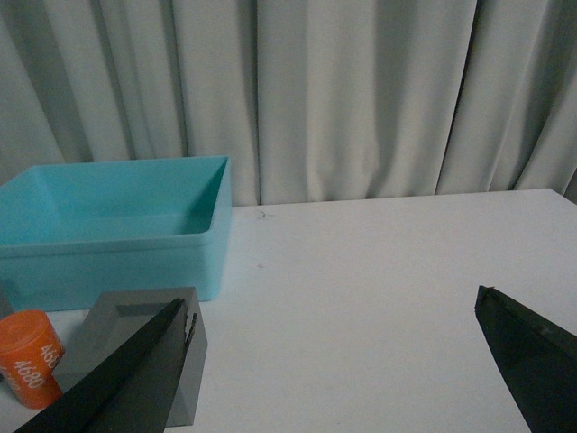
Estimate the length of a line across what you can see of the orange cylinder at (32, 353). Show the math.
Actual size ≈ 9.2 cm
Opposite edges: (32, 309), (32, 408)
Size in pixels = 408 − 309 = 99 px
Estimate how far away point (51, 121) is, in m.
0.560
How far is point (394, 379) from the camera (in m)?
0.344
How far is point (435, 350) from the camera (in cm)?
37.1
